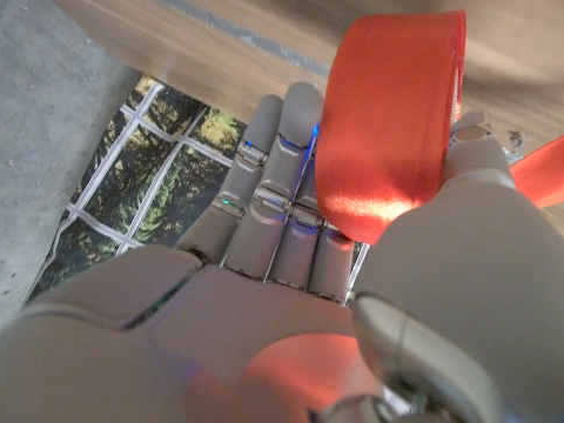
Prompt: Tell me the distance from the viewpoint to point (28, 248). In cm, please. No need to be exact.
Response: roughly 61 cm

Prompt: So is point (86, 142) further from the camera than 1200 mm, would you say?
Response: no

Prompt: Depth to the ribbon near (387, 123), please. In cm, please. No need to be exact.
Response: roughly 9 cm

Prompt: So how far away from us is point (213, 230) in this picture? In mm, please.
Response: roughly 105 mm

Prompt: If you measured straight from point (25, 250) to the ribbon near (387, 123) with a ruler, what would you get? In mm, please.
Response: roughly 750 mm

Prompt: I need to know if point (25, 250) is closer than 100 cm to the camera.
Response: yes

